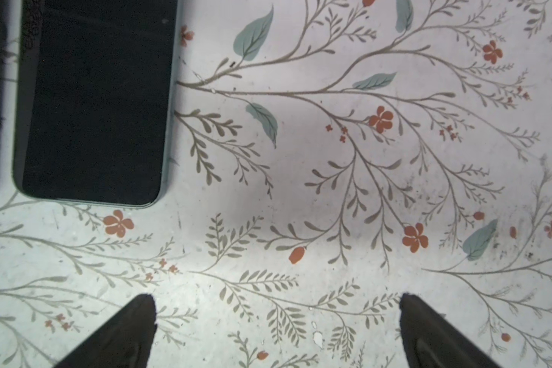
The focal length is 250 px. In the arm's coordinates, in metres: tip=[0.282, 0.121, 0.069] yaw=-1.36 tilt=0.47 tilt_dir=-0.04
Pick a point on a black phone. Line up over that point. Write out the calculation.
Black phone: at (95, 69)
Where the gripper would land: (262, 253)
Gap right in the picture ≈ -0.085 m
Gap up in the picture ≈ 0.095 m
Picture right, in the arm's axes = (cos(yaw), sin(yaw)) = (cos(-1.36), sin(-1.36)) = (0.209, -0.978)
Picture up, in the arm's axes = (-sin(yaw), cos(yaw)) = (0.978, 0.209)
Move = gap right · picture right + gap up · picture up = -0.085 · (0.209, -0.978) + 0.095 · (0.978, 0.209) = (0.075, 0.103) m
Goal = tip + move = (0.282, 0.121) + (0.075, 0.103) = (0.357, 0.224) m
Distance to move = √(0.075² + 0.103²) = 0.127 m
Lined up to begin with (within 0.02 m)? 0.127 ≥ 0.02, so no
